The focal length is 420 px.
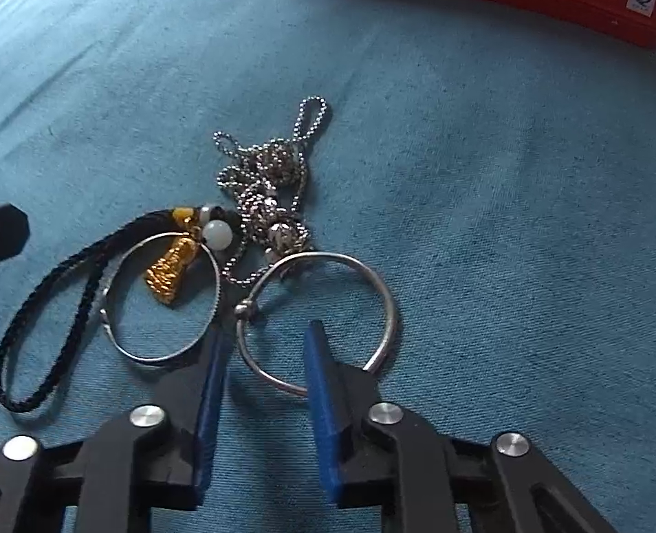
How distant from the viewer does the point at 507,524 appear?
0.054 metres

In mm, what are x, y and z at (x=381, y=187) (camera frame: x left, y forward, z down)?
(-19, 147, -27)

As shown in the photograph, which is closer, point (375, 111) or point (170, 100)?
point (375, 111)

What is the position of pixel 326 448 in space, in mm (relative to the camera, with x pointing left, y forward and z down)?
(-1, 75, 34)

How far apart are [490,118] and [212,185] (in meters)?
0.114

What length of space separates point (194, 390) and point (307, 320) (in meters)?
0.054

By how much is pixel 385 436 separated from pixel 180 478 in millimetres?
37

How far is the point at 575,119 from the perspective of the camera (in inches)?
5.70

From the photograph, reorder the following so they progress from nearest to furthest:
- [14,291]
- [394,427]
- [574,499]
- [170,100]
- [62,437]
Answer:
[574,499], [394,427], [62,437], [14,291], [170,100]

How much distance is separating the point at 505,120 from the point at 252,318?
12.1cm

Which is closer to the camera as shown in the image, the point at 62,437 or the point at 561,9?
the point at 62,437

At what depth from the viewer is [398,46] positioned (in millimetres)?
173

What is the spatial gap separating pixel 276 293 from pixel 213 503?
0.236ft

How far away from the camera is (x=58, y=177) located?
17.6 centimetres

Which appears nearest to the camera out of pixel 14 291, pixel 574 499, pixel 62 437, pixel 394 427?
pixel 574 499

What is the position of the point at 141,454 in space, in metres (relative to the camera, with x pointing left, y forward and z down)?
(0.031, 0.064, 0.034)

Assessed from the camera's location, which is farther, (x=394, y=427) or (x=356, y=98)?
(x=356, y=98)

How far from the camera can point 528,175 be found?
5.49 inches

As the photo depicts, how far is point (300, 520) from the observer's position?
0.109 metres

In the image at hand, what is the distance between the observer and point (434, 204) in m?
0.141

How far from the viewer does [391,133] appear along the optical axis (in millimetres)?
155

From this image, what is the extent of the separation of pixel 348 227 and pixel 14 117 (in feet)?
0.764

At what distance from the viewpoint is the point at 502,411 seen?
11.3 cm
